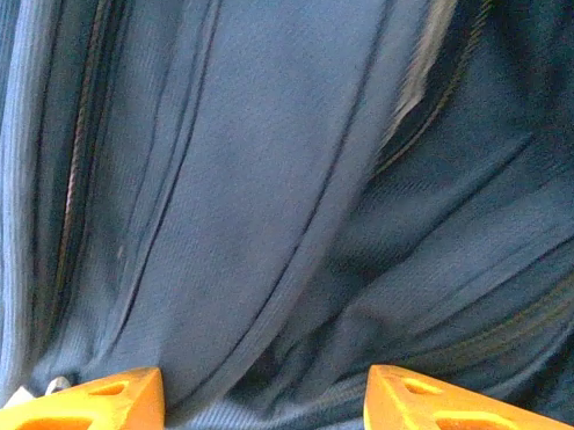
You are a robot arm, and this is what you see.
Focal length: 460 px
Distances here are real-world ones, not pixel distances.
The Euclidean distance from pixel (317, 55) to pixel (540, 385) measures 3.1 inches.
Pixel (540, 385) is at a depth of 3.7 inches.
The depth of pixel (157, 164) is 3.3 inches.
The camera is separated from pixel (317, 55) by 2.9 inches.
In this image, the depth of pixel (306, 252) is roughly 3.3 inches.
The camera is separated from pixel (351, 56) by 2.9 inches.
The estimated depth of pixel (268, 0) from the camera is 2.9 inches.
